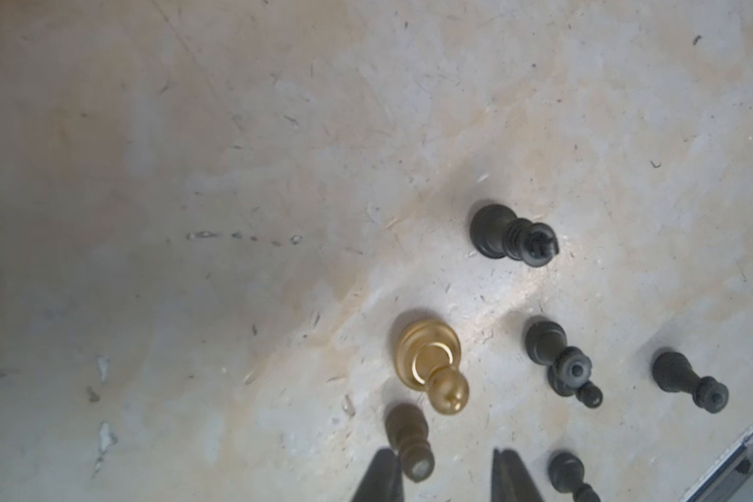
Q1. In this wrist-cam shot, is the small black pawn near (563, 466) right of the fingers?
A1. Yes.

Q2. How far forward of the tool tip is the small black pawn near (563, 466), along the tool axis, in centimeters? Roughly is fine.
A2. 5 centimeters.

